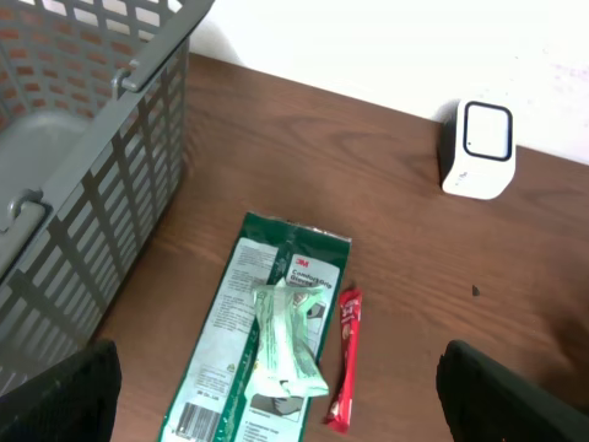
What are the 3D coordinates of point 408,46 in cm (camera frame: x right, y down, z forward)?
(16.3, -25.2, 58.0)

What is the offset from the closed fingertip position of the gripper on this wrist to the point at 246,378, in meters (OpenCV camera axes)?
(-0.045, 0.129, 0.315)

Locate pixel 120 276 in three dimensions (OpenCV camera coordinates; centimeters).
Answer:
(-17.8, 5.7, 40.0)

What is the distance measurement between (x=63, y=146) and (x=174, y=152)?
0.205m

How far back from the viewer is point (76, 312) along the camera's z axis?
315 millimetres

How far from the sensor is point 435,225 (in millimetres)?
570

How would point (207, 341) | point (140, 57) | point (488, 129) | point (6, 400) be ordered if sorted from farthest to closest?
1. point (488, 129)
2. point (207, 341)
3. point (140, 57)
4. point (6, 400)

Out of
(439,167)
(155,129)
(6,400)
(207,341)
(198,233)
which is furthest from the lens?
(439,167)

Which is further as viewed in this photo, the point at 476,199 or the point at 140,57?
the point at 476,199

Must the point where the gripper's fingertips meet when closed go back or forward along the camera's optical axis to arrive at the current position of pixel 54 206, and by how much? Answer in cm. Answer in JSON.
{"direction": "forward", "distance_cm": 10.2}

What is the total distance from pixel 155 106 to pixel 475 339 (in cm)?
44.4

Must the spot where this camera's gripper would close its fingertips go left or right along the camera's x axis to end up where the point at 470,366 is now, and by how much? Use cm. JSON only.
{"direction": "right", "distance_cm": 4.1}

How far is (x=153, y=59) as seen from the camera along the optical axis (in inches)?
10.02

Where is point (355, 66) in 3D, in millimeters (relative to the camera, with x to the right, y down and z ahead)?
(94, -241, 627)

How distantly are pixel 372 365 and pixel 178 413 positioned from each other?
0.216 m

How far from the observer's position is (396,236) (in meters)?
0.550

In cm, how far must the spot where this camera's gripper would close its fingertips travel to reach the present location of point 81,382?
4.1

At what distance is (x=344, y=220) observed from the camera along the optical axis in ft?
1.799

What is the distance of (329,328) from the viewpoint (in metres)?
0.465

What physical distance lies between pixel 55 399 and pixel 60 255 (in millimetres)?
205

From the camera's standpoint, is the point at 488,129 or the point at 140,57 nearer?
the point at 140,57

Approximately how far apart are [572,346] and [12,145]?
757 millimetres

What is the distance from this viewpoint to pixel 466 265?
54.4 centimetres

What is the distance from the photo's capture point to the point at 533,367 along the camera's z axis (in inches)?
19.17

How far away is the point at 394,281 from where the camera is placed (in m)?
0.514

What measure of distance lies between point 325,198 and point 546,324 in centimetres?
32.5

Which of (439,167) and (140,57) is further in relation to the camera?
(439,167)
